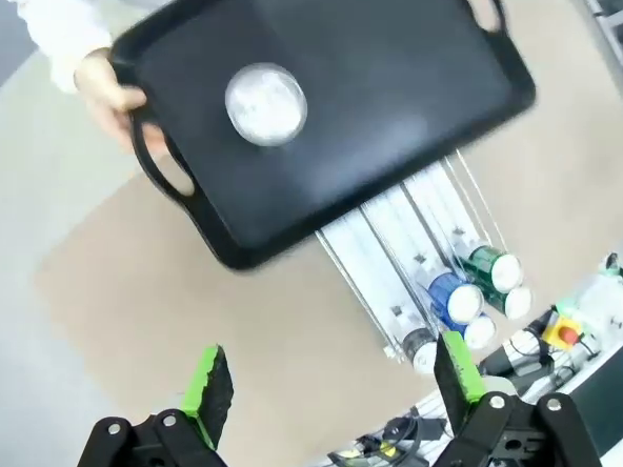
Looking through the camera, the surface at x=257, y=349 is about 23.6 inches away.
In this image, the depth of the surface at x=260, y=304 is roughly 23.3 inches.
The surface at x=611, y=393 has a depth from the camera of 29.6 inches.
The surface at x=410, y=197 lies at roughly 22.7 inches from the camera.
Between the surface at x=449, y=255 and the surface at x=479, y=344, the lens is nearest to the surface at x=479, y=344.
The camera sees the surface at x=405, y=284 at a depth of 23.4 inches.
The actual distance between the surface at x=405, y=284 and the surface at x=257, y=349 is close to 10.3 inches.
